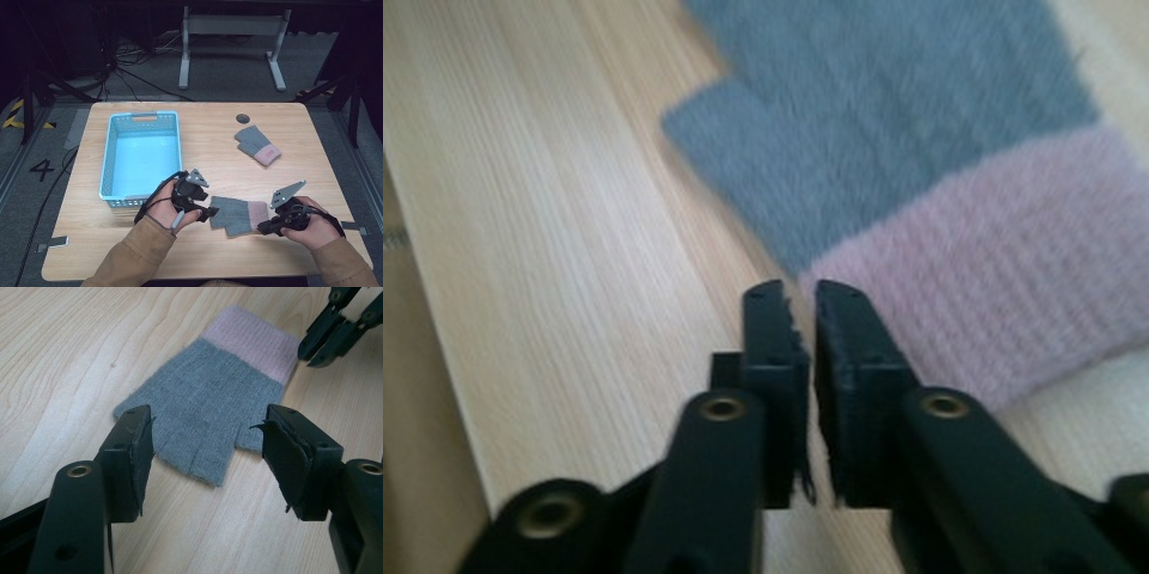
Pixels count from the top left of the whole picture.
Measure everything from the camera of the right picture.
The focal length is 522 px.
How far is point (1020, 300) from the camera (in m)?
0.112
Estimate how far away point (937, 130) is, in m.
0.135
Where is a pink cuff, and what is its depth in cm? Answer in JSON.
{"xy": [1028, 276], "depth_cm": 11.2}
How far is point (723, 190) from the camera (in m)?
0.147
